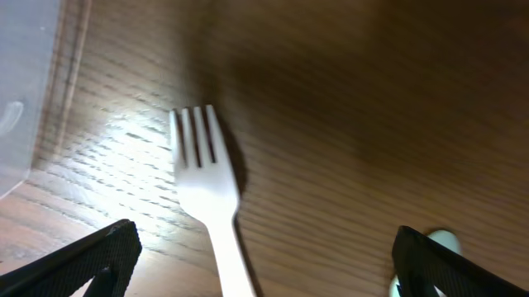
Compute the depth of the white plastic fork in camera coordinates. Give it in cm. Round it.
12
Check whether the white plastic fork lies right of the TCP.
nope
